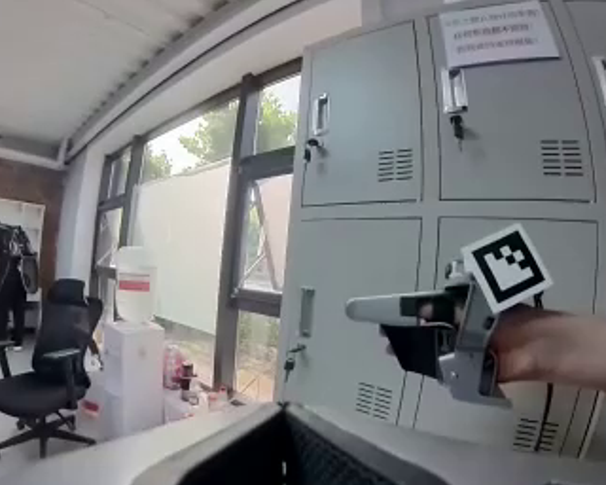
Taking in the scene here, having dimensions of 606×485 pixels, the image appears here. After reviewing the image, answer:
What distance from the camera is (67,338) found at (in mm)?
1367

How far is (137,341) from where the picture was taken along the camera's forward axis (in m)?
1.395

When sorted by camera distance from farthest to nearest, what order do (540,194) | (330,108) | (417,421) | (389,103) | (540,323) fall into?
(330,108), (389,103), (417,421), (540,194), (540,323)

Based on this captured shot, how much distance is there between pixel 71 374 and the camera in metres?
1.175

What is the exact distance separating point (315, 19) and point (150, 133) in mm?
2067

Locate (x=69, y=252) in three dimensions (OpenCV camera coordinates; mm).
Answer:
(-2894, 79, 2914)

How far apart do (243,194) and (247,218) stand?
0.512 feet

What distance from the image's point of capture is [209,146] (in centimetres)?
207.8

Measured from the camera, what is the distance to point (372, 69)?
1.949ft

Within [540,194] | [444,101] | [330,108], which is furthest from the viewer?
[330,108]

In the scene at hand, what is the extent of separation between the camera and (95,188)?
309.8cm

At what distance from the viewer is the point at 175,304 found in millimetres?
2083

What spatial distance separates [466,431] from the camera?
1.317 ft

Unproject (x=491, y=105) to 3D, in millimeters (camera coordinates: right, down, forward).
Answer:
(342, -252, 456)

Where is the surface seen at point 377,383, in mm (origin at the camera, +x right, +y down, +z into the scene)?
(145, 264, 499)

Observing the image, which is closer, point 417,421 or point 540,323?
point 540,323

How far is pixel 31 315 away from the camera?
8.472ft

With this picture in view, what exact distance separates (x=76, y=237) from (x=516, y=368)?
395.8 centimetres

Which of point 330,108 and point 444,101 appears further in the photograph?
point 330,108

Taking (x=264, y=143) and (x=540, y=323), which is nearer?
(x=540, y=323)

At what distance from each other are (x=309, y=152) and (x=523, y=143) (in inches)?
16.07

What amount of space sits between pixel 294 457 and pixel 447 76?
64.5cm

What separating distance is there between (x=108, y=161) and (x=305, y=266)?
3.734m
